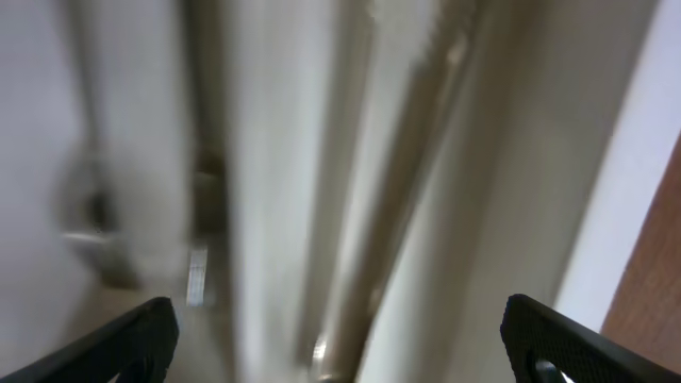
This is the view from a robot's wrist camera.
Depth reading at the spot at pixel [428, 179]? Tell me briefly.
It's about 0.142m away.

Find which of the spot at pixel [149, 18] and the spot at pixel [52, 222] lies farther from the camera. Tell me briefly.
The farther one is the spot at pixel [52, 222].

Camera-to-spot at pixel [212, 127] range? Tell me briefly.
It's roughly 0.141m from the lens.

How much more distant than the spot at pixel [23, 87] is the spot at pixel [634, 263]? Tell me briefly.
I'd say 0.023m.

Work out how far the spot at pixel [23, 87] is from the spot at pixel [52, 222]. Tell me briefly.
My estimate is 0.058m.

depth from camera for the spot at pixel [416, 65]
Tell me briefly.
About 0.127m.

